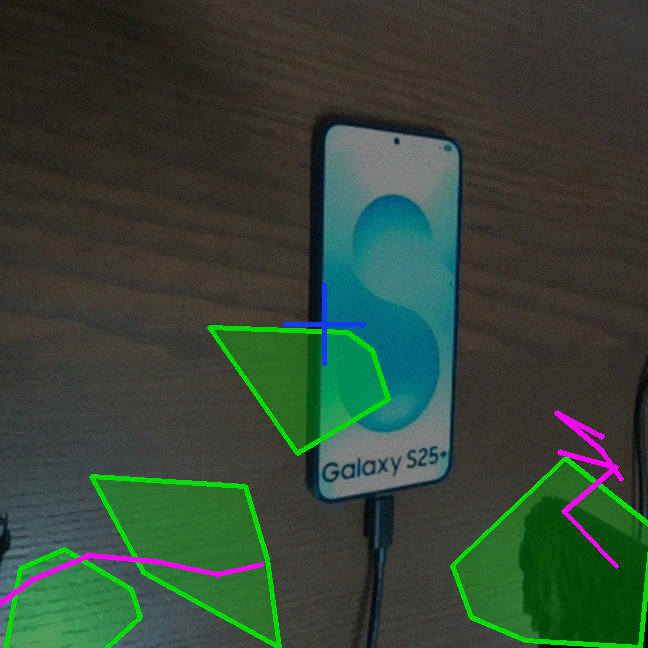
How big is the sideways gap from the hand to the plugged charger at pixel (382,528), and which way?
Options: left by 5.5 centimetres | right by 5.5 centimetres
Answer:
right by 5.5 centimetres
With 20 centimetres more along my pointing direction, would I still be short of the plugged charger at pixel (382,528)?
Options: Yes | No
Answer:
No
